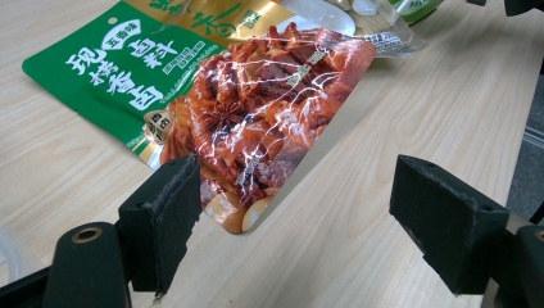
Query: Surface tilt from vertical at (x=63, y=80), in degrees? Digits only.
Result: 77
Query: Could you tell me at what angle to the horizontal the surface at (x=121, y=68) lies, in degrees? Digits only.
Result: 11
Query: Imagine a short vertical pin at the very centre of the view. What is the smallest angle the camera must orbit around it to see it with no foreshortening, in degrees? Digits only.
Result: 53
